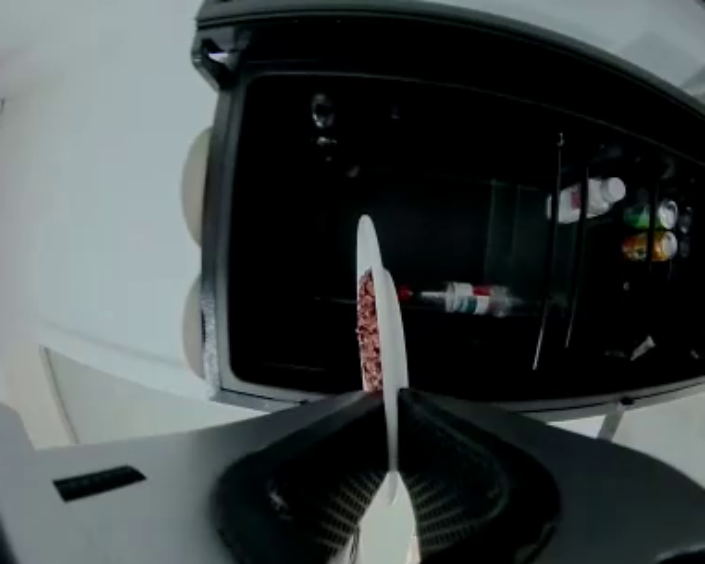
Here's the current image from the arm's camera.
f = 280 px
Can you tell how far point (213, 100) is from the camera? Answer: Around 56.9 cm.
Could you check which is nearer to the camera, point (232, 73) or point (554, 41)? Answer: Point (554, 41), by the look of it.
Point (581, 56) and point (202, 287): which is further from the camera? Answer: Point (202, 287) is farther.
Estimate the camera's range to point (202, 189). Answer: Roughly 26.1 cm from the viewpoint.
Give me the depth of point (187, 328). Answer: It's about 27.5 cm away.
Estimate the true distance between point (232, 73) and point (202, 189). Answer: Roughly 12.3 cm.
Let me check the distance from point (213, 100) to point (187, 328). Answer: About 58.1 cm, straight-line.
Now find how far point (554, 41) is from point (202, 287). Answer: Approximately 39.3 cm.
